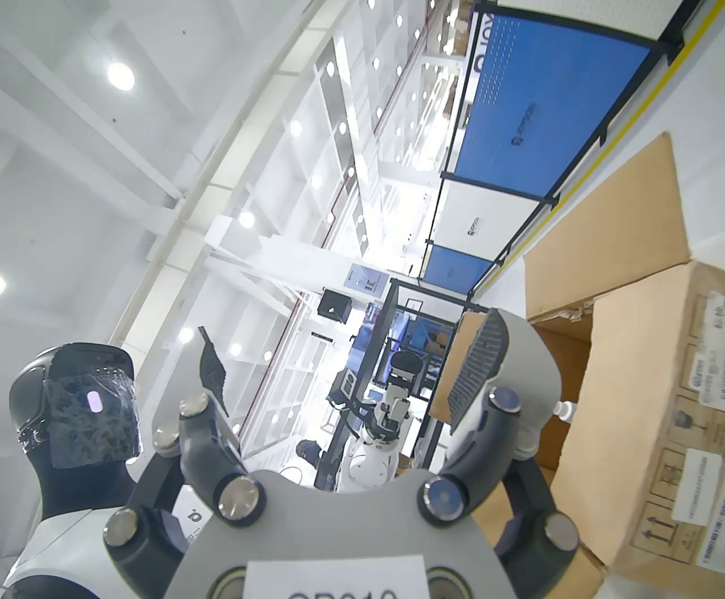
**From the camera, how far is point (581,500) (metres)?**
Approx. 0.212m.

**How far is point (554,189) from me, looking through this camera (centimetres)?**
Approx. 249.8cm.

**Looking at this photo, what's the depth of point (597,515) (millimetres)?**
Approx. 188mm.

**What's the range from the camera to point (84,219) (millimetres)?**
Approx. 2741mm.

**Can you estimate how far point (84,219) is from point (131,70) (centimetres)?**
Approx. 163.4cm.

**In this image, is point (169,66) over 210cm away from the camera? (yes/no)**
Yes.

